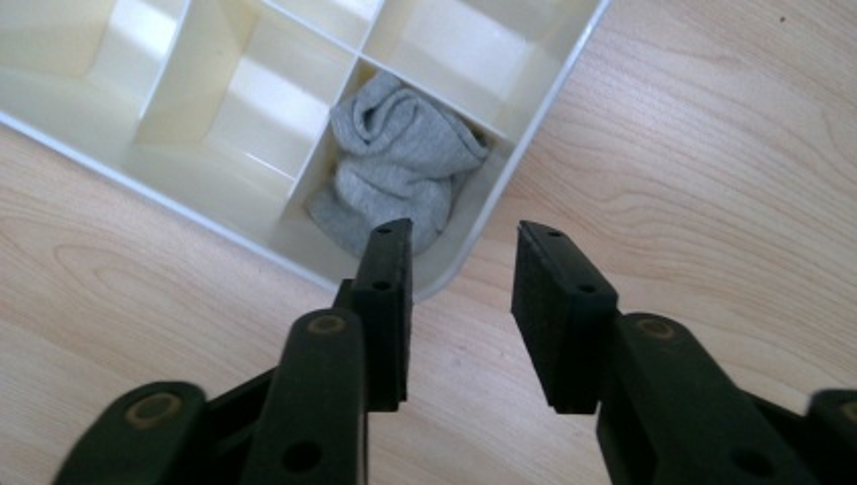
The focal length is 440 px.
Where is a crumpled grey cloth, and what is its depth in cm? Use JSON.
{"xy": [399, 172], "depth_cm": 16.3}
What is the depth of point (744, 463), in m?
0.047
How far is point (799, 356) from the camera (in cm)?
21.6
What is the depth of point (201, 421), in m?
0.054
